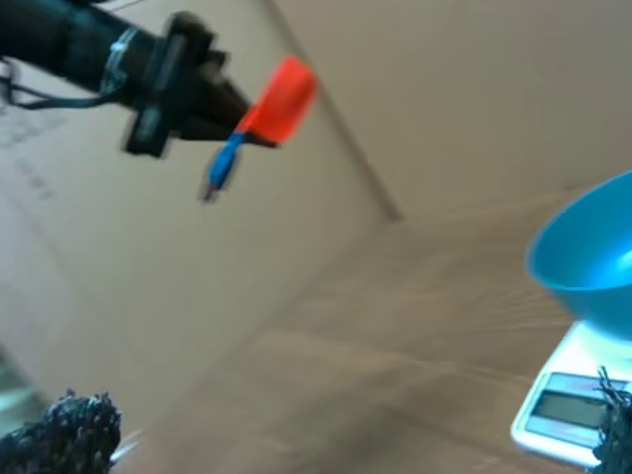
The Euclidean distance from the surface at x=118, y=39 to the surface at x=356, y=79 measures sixty-six centimetres.
The Euclidean distance from the surface at x=342, y=233 to the surface at x=178, y=36 measures seventy-eight centimetres.
The Euclidean distance from the surface at x=87, y=233 to the surface at x=51, y=377 measures twenty-four centimetres.
Along the camera's viewing axis, the surface at x=51, y=377 is eighty-five centimetres out.
The surface at x=342, y=233 is farther from the camera than the surface at x=87, y=233 by twenty-two centimetres.
Looking through the camera, the surface at x=118, y=39 is about thirty-four centimetres away.
The estimated depth of the surface at x=178, y=36 from the camera is thirty-four centimetres.
